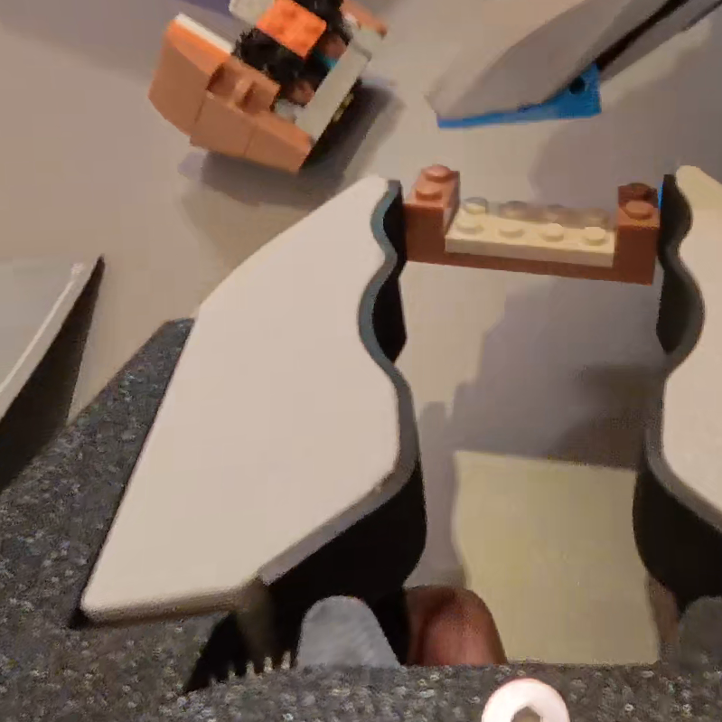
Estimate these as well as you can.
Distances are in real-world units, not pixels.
Euclidean point (239,299)–point (567,79): 6.8 cm
distance between point (310,548) and point (365,142): 19.4 cm
point-to-point distance point (173,558)–point (705,251): 7.3 cm
